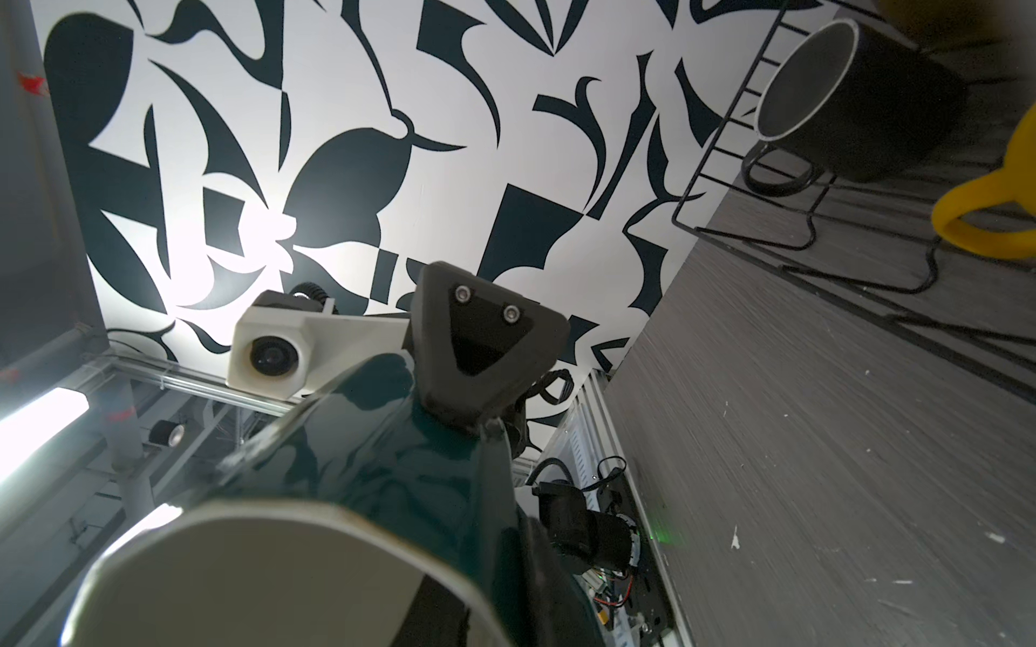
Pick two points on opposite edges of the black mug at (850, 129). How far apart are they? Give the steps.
Actual size ≈ 11.8 cm
Endpoints: (769, 83), (911, 165)
Apparent size = √((911 − 769)² + (165 − 83)²) = 164 px
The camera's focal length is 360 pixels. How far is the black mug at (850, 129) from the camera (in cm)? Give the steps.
Distance from the camera = focal length × actual size / apparent size = 360 × 11.8 / 164 = 25.9 cm
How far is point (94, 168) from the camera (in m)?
0.53
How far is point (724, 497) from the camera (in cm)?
37.5
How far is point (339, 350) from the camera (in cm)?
17.6
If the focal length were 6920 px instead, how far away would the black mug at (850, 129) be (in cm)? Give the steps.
Distance from the camera = focal length × actual size / apparent size = 6920 × 11.8 / 164 = 497.9 cm
